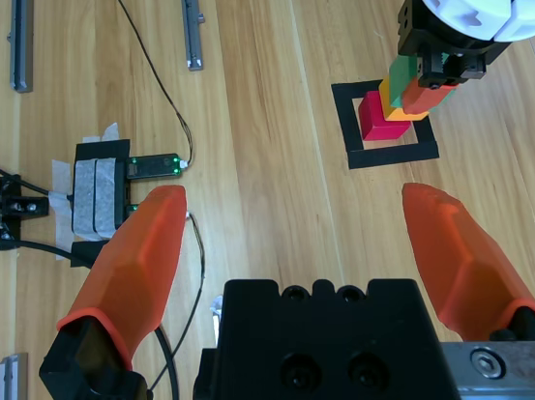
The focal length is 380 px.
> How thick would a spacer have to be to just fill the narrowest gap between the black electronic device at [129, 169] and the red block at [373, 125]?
189 mm.
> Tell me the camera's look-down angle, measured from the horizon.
79 degrees.
